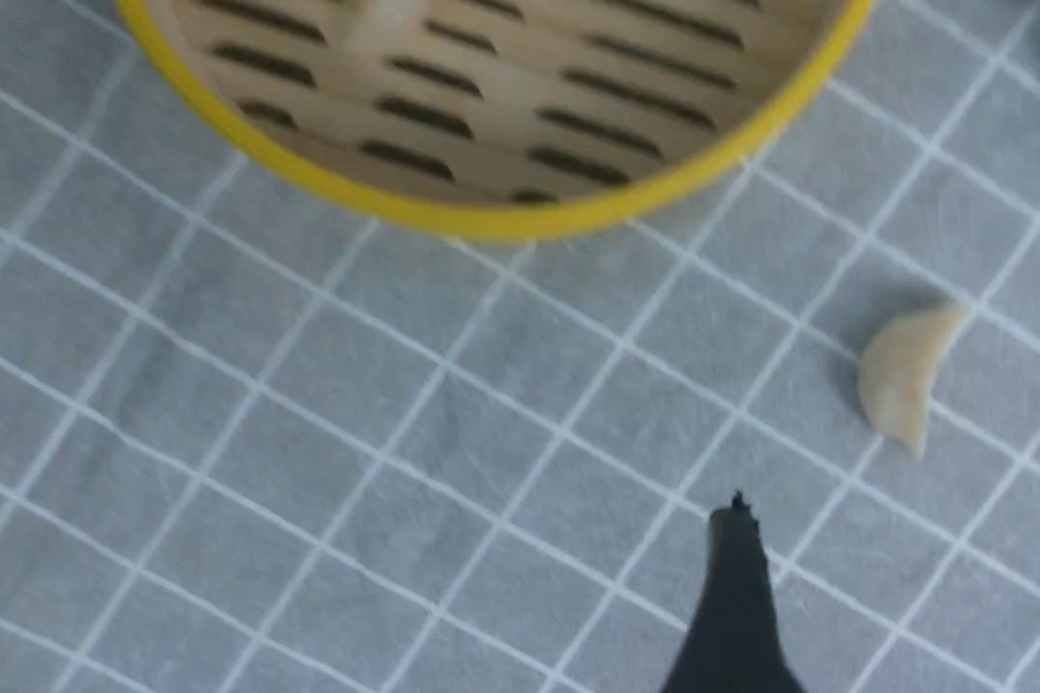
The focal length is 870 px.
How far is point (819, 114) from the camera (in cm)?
30.0
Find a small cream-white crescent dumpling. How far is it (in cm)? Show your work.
Pixel: (901, 357)
Edges: (882, 434), (920, 310)
Apparent size = √((920 − 882)² + (434 − 310)²) = 130 px
Real size ≈ 4.5 cm
Distance from the camera = focal length × real size ÷ apparent size = 870 × 4.5 ÷ 130 = 30.1 cm
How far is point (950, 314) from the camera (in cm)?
30.5
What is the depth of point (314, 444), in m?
0.300
